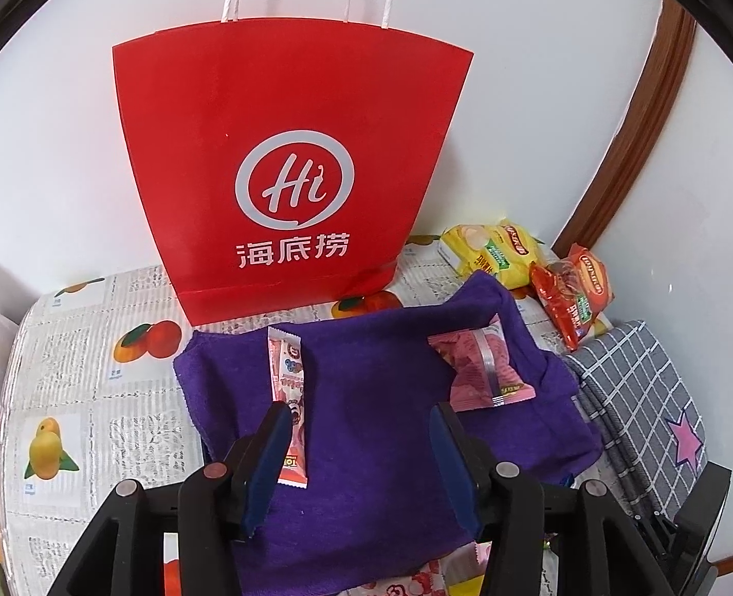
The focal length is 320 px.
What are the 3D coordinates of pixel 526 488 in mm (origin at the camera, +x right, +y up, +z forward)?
(42, -47, 62)

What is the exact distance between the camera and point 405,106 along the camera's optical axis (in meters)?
0.183

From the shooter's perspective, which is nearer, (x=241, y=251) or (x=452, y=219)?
(x=241, y=251)

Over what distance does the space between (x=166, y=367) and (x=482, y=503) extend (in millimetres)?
289

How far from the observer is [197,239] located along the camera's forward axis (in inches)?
8.41

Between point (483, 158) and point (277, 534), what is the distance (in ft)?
1.573

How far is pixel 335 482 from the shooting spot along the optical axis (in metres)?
0.211

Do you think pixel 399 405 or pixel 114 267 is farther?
pixel 114 267

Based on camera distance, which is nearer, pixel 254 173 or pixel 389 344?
pixel 254 173

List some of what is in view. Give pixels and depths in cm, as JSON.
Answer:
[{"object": "purple towel", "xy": [366, 383], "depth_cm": 27.5}]

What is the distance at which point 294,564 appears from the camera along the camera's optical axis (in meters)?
0.155

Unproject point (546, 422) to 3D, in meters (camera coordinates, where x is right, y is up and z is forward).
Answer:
(0.186, -0.123, 0.268)

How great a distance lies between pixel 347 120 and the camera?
180 mm

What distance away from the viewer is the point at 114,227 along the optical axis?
0.273m

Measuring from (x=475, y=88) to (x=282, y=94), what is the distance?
0.264m

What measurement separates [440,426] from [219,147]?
19.0 centimetres

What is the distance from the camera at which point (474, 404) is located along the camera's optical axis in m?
0.270

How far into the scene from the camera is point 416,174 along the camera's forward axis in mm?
236
